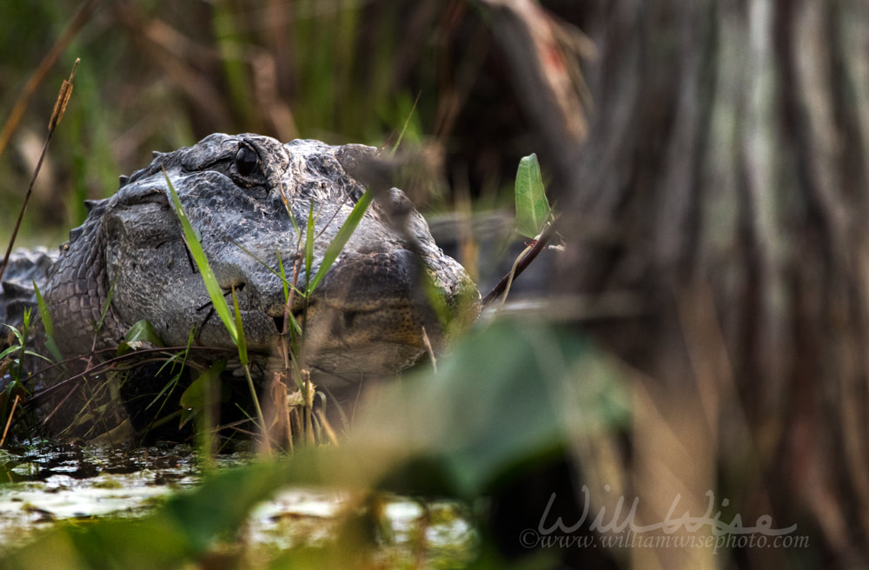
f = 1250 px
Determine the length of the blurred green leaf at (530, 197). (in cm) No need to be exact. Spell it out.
seven centimetres
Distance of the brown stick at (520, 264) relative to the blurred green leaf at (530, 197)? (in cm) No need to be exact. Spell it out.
six centimetres
